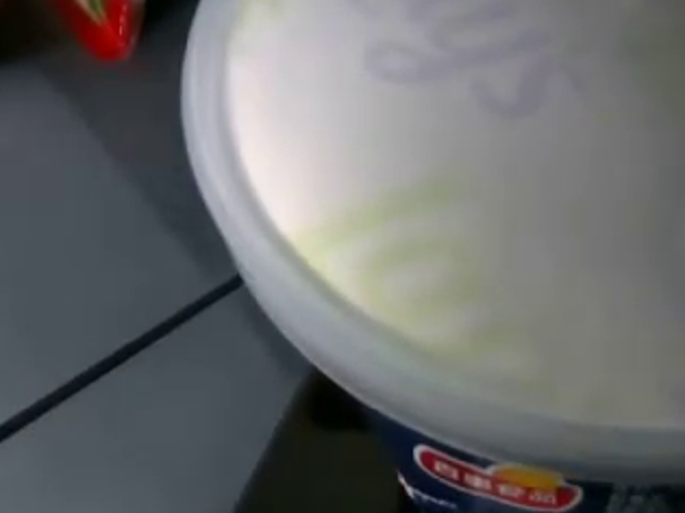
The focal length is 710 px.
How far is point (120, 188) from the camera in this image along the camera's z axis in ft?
1.180

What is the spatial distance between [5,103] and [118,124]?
60mm

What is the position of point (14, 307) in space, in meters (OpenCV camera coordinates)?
(-0.131, 0.021, 0.326)

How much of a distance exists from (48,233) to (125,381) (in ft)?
0.289

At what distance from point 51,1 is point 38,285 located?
16.4 centimetres

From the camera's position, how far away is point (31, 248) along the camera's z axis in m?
0.344

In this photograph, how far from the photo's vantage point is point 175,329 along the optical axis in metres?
0.312

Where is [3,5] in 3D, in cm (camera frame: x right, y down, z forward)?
(-16.1, -12.3, 38.6)

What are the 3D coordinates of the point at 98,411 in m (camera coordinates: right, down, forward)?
(-0.089, 0.058, 0.294)

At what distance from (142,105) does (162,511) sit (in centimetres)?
21.0

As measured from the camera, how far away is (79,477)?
27.9cm

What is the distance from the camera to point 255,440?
0.916 feet

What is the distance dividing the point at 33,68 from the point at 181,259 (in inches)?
6.20

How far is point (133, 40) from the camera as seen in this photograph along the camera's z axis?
0.404 m

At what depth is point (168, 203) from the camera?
0.352 meters

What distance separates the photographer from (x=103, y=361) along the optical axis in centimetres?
30.7

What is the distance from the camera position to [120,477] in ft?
0.909

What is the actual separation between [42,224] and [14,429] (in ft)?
0.313
